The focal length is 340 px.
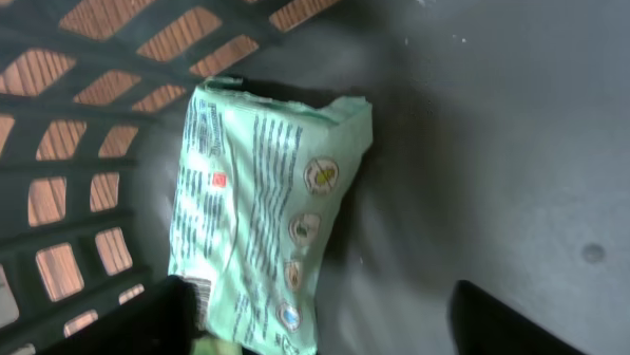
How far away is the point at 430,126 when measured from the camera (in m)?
0.13

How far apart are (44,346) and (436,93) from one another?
170 millimetres

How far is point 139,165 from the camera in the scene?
0.16 metres

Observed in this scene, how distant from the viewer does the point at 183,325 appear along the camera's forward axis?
94mm

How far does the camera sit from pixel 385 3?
120 mm

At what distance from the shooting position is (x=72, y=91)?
0.11 metres

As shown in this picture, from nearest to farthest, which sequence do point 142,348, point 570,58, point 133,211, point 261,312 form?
point 142,348, point 570,58, point 261,312, point 133,211

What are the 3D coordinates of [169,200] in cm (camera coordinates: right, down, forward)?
(-7.3, 1.1, 17.2)

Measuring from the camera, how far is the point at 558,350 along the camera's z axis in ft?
0.19

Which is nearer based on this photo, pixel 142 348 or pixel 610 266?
pixel 142 348

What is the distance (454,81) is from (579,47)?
40mm

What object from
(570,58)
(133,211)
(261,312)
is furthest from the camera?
(133,211)

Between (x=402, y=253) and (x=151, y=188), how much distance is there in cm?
12.2

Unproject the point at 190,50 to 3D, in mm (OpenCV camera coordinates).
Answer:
(-41, -42, 114)

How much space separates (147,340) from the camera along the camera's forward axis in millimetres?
75

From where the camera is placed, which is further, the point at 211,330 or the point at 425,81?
the point at 211,330

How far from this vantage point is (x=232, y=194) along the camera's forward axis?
0.428 ft

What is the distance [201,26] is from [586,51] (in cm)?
12.4

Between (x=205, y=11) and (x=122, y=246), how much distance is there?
11.6cm

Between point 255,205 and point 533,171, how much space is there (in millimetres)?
101

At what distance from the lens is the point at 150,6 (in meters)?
0.09

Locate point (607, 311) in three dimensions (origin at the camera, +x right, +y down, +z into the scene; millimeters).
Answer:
(104, 48, 120)

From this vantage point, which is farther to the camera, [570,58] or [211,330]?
[211,330]
